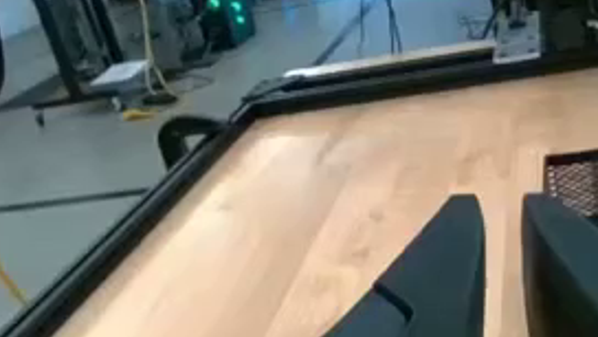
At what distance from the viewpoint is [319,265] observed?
1.641 ft

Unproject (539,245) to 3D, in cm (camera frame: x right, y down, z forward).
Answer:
(3.0, 1.0, 8.7)

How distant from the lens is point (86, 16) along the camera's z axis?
4766 millimetres

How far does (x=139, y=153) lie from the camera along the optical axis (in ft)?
12.153

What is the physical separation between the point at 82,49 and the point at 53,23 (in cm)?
26.8

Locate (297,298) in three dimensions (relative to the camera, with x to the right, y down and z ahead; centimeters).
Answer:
(0.2, 8.1, 47.1)

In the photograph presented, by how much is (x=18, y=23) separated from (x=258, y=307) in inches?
239.28

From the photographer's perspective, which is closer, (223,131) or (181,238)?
(181,238)

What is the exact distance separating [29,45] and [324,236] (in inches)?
227.98

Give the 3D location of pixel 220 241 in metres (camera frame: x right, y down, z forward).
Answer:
(-0.057, 0.055, 0.581)

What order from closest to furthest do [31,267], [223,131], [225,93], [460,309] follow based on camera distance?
1. [460,309]
2. [223,131]
3. [31,267]
4. [225,93]

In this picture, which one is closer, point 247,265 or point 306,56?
point 247,265

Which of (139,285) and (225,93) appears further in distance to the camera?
(225,93)

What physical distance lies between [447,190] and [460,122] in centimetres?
13.4

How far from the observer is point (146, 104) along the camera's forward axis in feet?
14.701

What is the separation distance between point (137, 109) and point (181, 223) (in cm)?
392.1

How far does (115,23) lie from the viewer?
487.1 cm

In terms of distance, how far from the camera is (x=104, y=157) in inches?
148.49

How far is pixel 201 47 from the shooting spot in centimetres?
507.7

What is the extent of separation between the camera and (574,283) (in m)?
0.074

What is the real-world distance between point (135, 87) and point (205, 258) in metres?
4.159

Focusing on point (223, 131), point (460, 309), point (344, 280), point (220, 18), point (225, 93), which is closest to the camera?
point (460, 309)

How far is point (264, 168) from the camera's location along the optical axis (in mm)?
691
